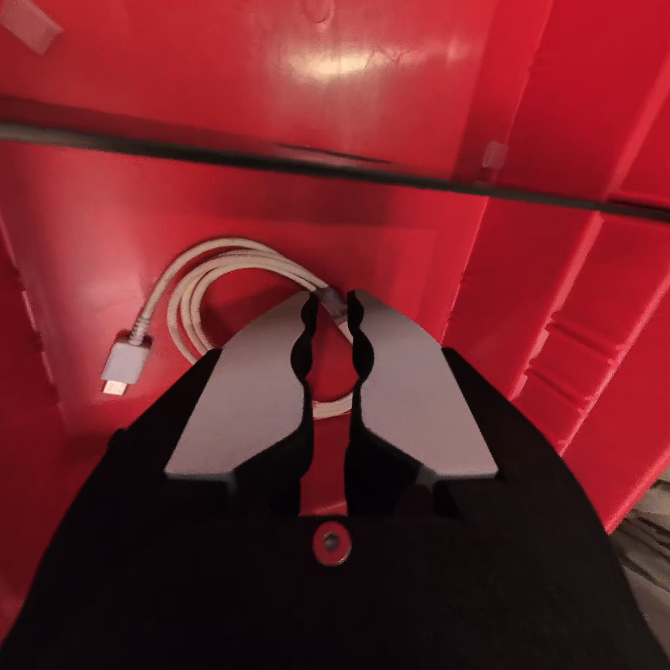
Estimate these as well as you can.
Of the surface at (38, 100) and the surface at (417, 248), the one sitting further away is the surface at (417, 248).
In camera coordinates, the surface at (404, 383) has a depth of 8.3 centimeters.
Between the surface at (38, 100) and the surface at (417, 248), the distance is 14.0 centimeters.
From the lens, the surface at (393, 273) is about 15.4 centimeters away.
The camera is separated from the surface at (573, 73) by 11.2 centimeters.
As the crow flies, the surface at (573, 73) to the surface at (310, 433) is 15.5 centimeters.
